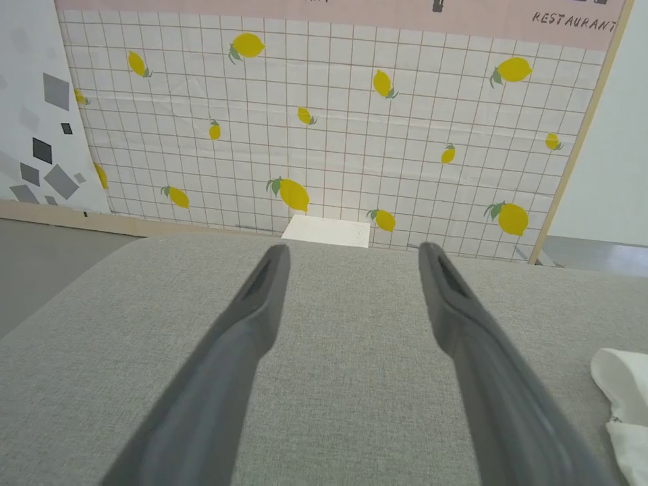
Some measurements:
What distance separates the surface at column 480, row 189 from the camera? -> 0.837 meters
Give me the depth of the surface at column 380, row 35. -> 0.699 meters
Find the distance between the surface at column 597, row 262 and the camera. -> 1.073 meters
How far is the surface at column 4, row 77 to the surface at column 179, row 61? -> 0.520 meters
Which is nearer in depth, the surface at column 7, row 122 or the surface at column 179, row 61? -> the surface at column 179, row 61
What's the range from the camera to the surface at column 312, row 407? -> 0.224 meters
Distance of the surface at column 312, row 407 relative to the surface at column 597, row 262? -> 1.271 meters
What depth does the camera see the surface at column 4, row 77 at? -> 0.871 meters
